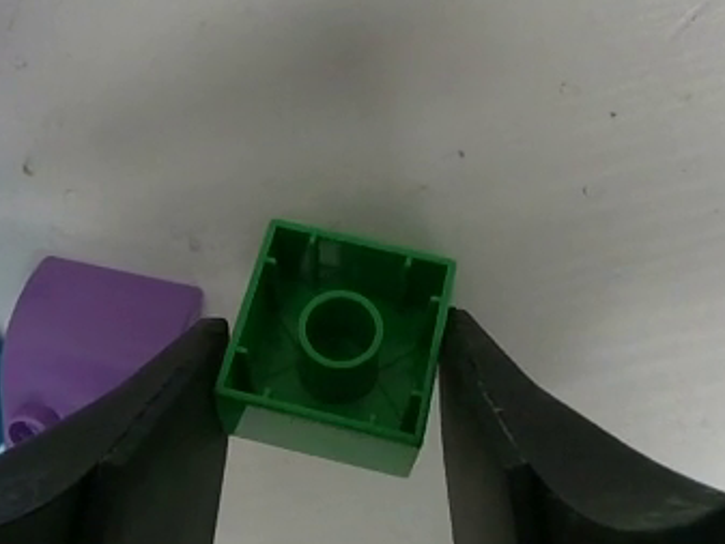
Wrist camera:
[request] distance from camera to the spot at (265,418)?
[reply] about 13.3 cm
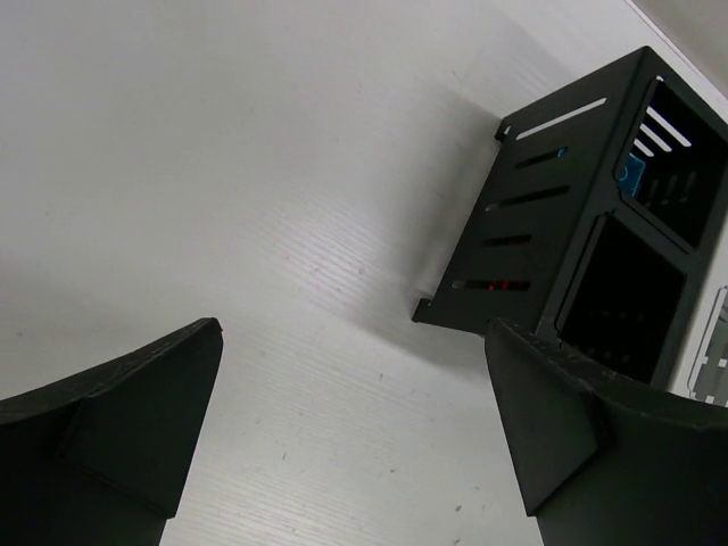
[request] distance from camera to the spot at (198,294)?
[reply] about 28.9 cm
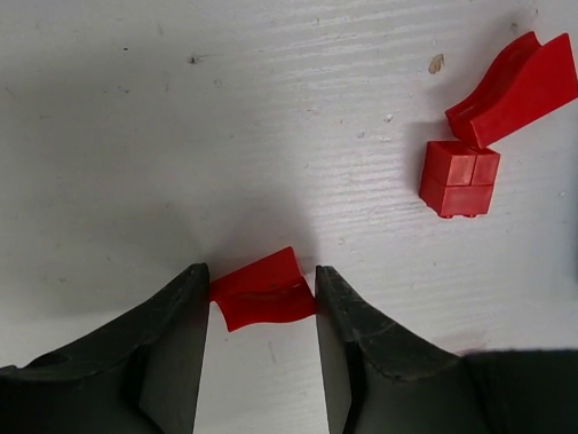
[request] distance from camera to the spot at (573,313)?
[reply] about 18.6 cm
